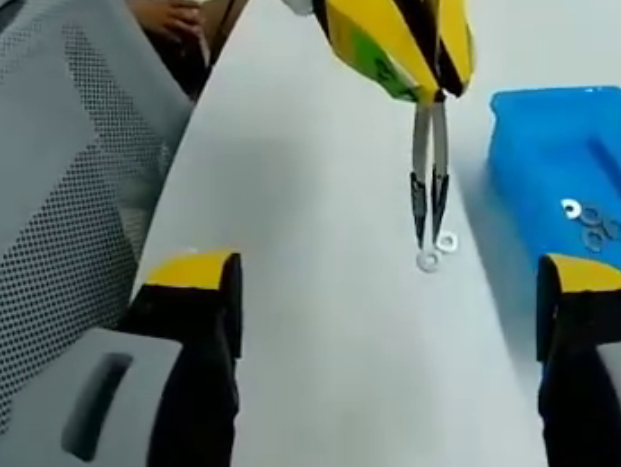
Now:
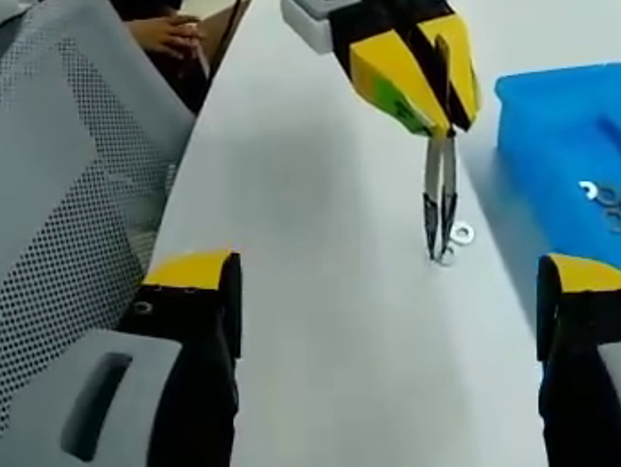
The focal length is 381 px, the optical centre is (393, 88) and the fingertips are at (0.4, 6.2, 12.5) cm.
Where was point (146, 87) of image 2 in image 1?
[145, 69]
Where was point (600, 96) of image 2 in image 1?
[592, 117]
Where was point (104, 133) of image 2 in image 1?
[103, 117]
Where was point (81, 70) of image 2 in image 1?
[82, 53]
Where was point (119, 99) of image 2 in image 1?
[119, 84]
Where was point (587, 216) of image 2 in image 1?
[569, 234]
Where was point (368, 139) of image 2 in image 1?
[360, 140]
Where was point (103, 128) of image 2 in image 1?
[102, 112]
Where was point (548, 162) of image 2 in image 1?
[535, 179]
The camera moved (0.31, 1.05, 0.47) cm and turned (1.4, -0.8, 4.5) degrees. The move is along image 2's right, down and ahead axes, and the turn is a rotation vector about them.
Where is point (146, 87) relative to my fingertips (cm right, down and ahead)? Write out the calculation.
Match in image 1: (145, 69)
Lens distortion: too large to triangulate
Depth ≈ 26.8 cm
Right of the camera ≈ -20.5 cm
Down from the camera ≈ -0.1 cm
Offset = (right, down, depth) - fingertips = (-20.5, -0.1, 26.8) - (0.4, 6.2, 12.5) = (-20.9, -6.3, 14.3) cm
Is that point where the fingertips would close? no
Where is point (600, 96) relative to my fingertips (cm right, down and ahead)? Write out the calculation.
Match in image 1: (592, 117)
Lens distortion: significant, but it mostly cancels in the depth
With the camera's turn undone = (592, 117) rotated by (-1.4, 0.8, -4.5) degrees = (601, 111)
Shift in y = 111 - 96 = 15 px
Pixels from centre = 111 - 88 = 23 px
Depth = (focal length * move down - pixels from centre * move ahead) / shift = (381 * 1.05 - 23 * 0.47) / 15 = (400.05 - 10.81) / 15 = 389.24 / 15 = 25.9 cm
Right of the camera ≈ 15.7 cm
Down from the camera ≈ 0.6 cm
Offset = (right, down, depth) - fingertips = (15.7, 0.6, 25.9) - (0.4, 6.2, 12.5) = (15.3, -5.6, 13.4) cm
Is that point where the fingertips would close? no
